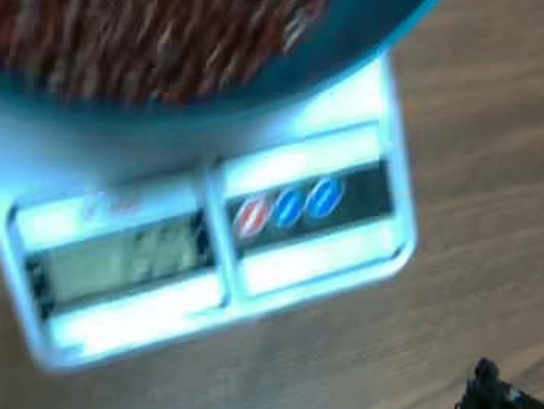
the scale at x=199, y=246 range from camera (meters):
0.18
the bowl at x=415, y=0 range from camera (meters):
0.11
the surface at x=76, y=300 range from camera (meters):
0.17
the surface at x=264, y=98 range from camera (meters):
0.10
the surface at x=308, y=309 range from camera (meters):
0.21
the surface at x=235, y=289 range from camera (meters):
0.19
